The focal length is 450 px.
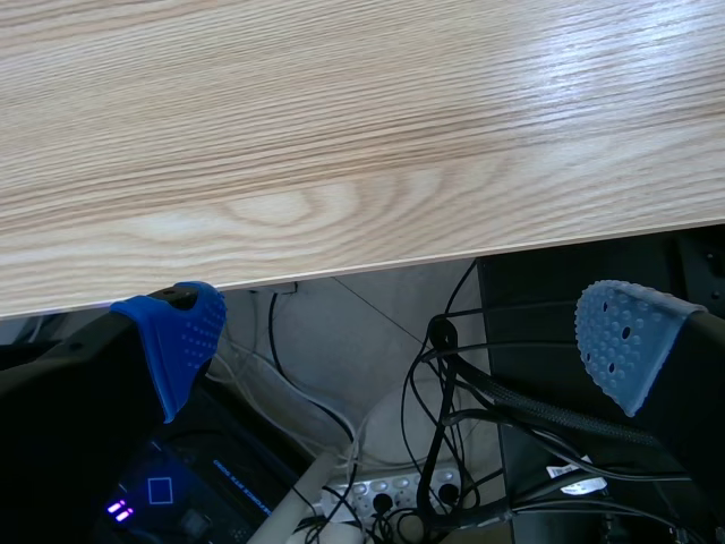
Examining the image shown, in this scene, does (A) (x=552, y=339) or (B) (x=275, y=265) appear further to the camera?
(A) (x=552, y=339)

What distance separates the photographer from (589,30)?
0.165 meters

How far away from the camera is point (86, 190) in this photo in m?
0.196

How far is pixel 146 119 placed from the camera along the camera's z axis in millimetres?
193

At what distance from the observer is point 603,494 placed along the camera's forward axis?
0.354 meters

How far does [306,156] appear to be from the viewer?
180mm

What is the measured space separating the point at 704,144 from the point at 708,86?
21mm

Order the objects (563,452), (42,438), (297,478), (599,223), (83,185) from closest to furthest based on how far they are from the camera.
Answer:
1. (42,438)
2. (599,223)
3. (83,185)
4. (563,452)
5. (297,478)

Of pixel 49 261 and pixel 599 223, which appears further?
pixel 49 261

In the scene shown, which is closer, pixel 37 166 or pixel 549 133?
pixel 549 133

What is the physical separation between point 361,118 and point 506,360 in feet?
0.875

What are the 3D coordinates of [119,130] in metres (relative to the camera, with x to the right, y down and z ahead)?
(-0.109, -0.067, 0.195)

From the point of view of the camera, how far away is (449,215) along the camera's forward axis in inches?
6.68

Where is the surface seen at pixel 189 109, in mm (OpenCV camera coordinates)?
(-75, -74, 190)

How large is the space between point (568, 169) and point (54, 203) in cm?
21.7

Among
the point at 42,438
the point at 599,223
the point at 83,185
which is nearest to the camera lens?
the point at 42,438

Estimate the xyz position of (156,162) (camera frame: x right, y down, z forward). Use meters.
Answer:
(-0.090, -0.051, 0.191)

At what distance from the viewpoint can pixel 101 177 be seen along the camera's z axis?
195 millimetres

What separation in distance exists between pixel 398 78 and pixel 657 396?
144mm

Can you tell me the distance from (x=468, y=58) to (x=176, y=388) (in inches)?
6.15

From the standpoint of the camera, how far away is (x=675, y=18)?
0.160 m

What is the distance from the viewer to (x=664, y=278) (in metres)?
0.361

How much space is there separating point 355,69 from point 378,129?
0.090ft
